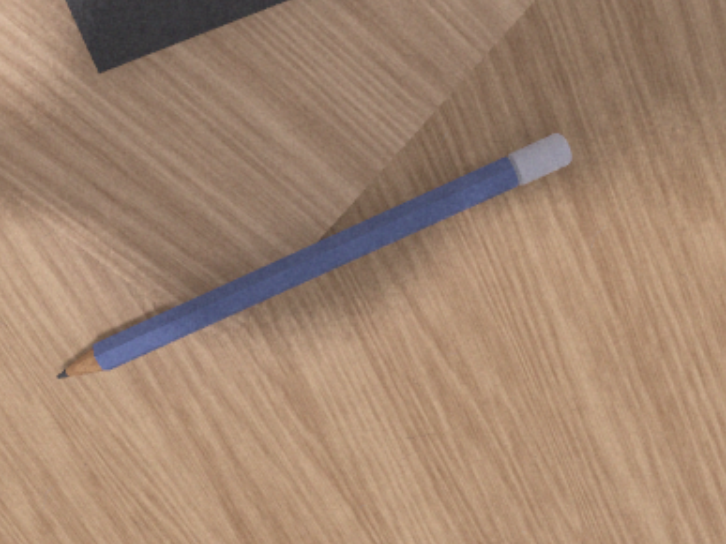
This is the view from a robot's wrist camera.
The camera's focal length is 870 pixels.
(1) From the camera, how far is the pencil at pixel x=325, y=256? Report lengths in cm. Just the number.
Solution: 22.4
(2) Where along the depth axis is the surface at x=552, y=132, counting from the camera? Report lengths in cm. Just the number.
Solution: 22.8
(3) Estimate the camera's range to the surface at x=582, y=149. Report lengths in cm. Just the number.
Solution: 23.1
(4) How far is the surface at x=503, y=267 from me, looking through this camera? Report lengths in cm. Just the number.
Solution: 24.0
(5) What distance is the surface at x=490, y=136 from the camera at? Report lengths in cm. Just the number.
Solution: 22.7
